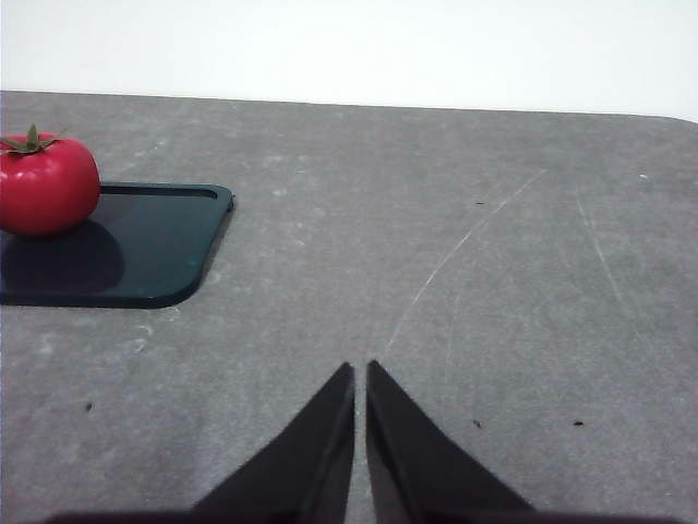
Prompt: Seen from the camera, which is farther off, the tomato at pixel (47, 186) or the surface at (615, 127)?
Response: surface at (615, 127)

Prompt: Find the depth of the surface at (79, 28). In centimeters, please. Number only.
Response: 62.1

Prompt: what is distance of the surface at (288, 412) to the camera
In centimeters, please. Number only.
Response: 25.1

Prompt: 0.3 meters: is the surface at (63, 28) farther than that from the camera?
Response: yes

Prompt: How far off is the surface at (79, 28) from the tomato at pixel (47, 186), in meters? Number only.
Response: 0.402

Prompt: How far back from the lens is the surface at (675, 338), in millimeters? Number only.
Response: 312

